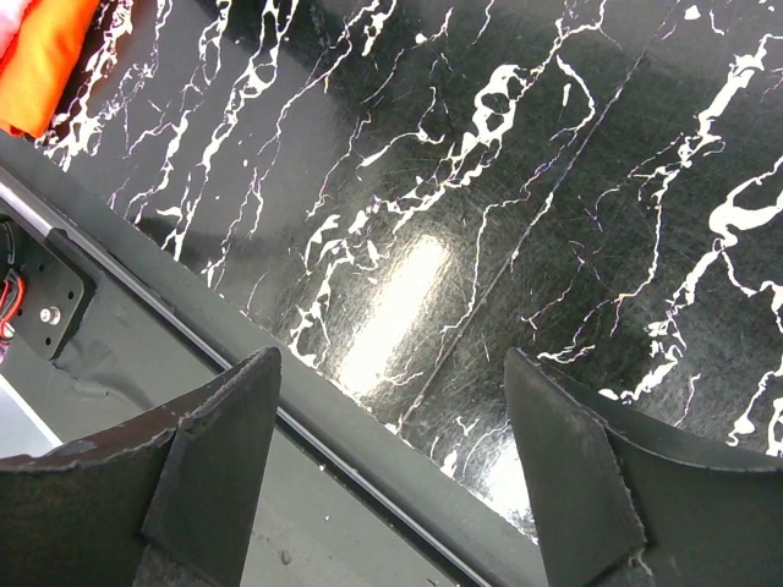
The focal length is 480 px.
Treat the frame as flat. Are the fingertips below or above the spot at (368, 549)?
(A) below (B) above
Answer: B
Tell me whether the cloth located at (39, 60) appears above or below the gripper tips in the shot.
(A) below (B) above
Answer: B
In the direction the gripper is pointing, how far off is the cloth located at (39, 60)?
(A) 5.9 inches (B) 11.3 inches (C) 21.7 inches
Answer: B
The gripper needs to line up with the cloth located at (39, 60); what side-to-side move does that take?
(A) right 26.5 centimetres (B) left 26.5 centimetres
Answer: B
